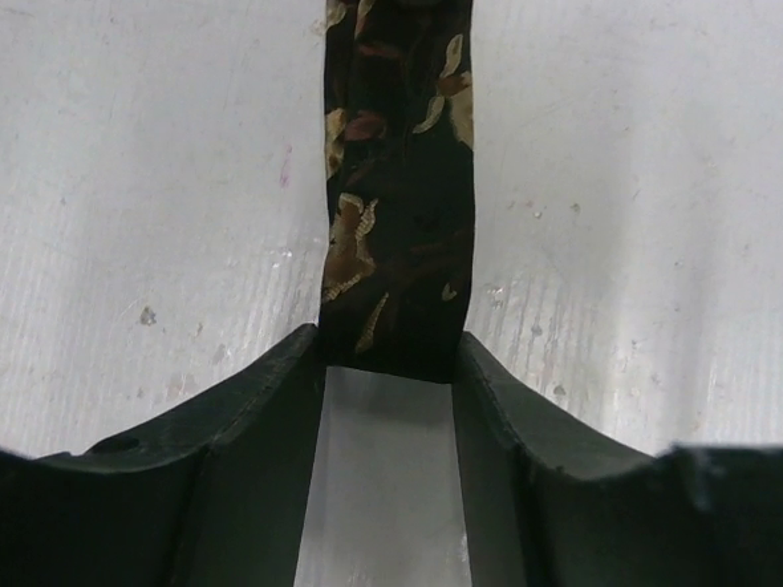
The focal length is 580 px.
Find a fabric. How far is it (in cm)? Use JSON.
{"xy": [398, 49], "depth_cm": 14.6}
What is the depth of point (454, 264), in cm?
13.6
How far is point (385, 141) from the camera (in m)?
0.141
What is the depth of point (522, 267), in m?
0.161
